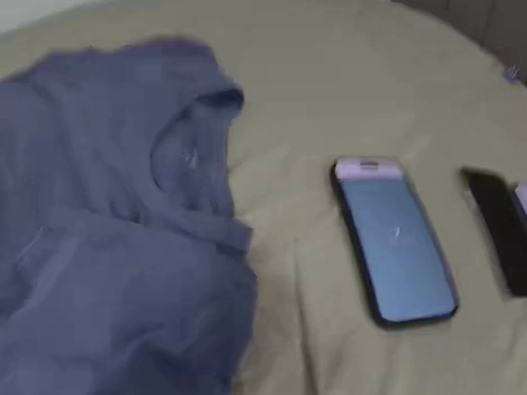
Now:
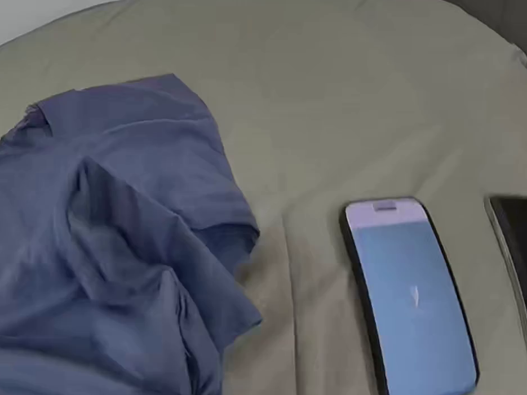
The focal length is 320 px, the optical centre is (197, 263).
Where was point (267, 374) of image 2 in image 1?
[269, 287]
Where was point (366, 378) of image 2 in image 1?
[358, 297]
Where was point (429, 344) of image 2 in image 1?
[412, 273]
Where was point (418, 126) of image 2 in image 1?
[400, 111]
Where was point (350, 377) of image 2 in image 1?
[344, 295]
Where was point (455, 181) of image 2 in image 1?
[431, 154]
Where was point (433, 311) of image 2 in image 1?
[414, 247]
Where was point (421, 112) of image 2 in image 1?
[403, 101]
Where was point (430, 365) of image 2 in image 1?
[415, 290]
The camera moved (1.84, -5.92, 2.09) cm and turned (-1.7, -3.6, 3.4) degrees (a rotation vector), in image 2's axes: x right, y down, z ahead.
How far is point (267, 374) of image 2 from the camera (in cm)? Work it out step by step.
Same point in image 1: (269, 287)
Lens distortion: too large to triangulate
Depth ≈ 18.0 cm
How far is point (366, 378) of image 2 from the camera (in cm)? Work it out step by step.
Same point in image 1: (358, 297)
Lens distortion: too large to triangulate
Depth ≈ 16.7 cm
